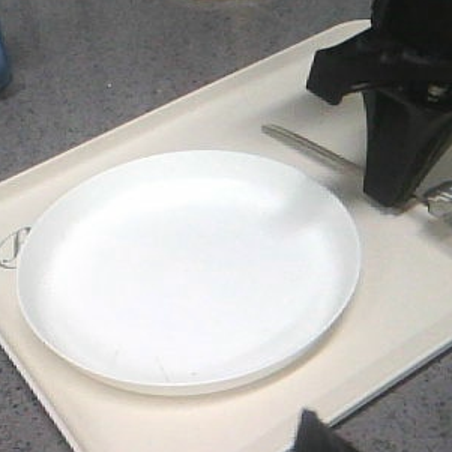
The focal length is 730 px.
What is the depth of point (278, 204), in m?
0.432
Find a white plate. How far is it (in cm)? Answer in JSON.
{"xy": [185, 272], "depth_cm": 40.8}
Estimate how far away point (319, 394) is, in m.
0.343
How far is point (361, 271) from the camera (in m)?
0.366
